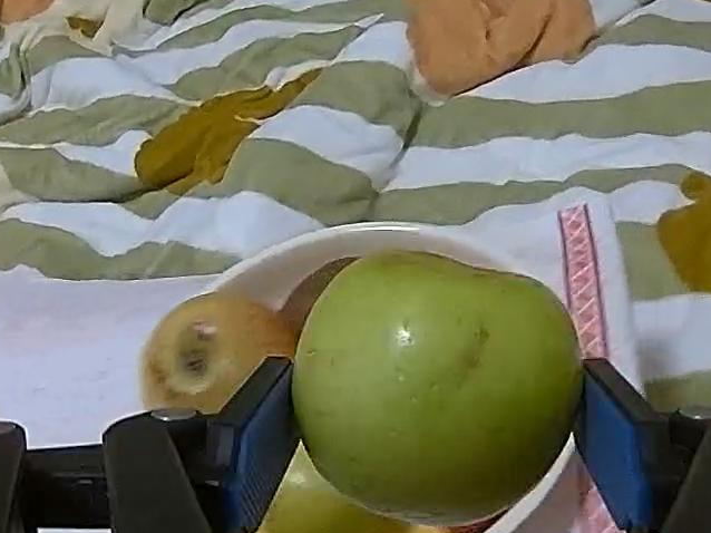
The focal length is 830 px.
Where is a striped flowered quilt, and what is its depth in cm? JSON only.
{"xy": [307, 94], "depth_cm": 86.1}
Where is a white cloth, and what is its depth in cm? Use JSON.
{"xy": [29, 350], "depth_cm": 43.2}
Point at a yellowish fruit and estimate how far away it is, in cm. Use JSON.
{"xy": [207, 345], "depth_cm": 32.8}
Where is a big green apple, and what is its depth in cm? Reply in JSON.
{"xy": [437, 384], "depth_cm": 11.7}
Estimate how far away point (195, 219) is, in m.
0.737
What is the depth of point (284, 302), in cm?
39.9
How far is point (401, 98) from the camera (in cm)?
86.7
